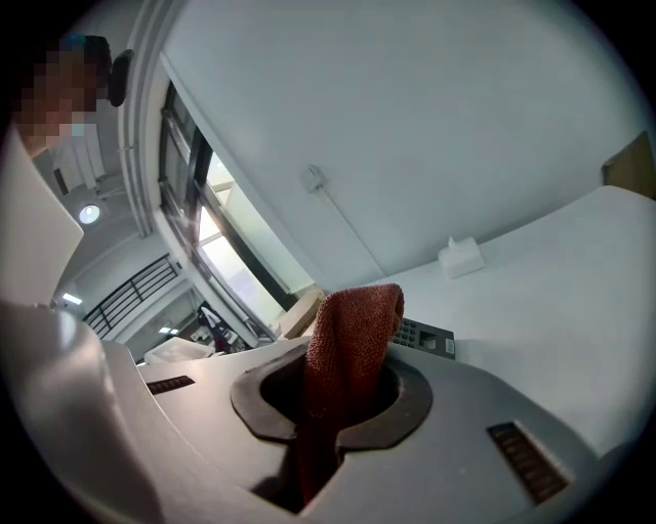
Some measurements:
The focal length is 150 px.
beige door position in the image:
Beige door not found.
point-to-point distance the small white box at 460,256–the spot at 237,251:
1.8 m.
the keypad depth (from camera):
0.2 m.
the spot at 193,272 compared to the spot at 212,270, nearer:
The spot at 212,270.
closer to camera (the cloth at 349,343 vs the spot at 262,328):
The cloth at 349,343.
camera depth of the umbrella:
Not in view.
